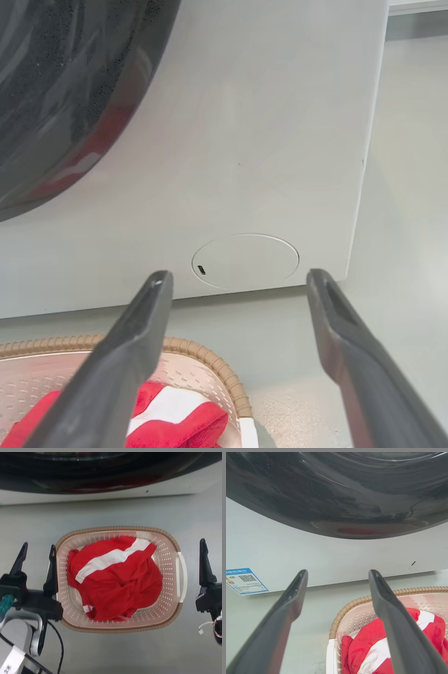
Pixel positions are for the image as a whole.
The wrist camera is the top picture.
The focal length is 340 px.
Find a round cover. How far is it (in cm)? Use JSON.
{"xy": [244, 261], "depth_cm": 38.5}
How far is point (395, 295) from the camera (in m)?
0.436
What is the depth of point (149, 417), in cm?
30.3
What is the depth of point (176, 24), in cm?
18.9
